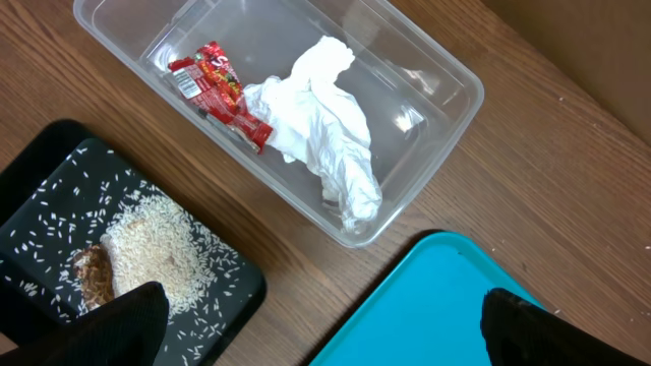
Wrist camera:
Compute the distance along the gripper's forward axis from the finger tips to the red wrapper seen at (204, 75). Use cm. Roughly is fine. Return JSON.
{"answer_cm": 29}
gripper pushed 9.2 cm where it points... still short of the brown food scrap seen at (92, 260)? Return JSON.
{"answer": true}
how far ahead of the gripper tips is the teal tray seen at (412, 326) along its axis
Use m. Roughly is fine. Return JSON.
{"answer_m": 0.19}
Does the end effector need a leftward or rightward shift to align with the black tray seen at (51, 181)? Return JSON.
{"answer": "left"}
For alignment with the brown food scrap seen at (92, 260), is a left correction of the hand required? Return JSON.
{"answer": true}
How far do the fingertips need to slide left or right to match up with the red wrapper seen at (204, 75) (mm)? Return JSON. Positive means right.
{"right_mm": -130}
